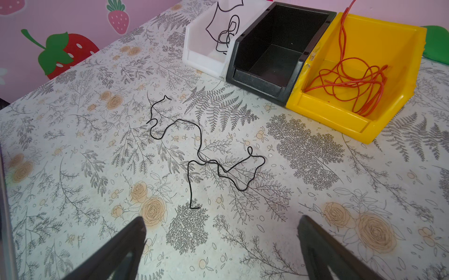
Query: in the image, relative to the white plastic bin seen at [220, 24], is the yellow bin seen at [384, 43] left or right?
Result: right
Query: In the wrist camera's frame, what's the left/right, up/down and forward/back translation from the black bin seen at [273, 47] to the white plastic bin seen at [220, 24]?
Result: left by 12.6 centimeters, up by 5.9 centimeters, forward by 1.4 centimeters
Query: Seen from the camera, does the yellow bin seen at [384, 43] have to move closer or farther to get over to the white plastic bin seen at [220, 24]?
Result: farther
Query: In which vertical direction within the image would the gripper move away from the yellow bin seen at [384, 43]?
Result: down
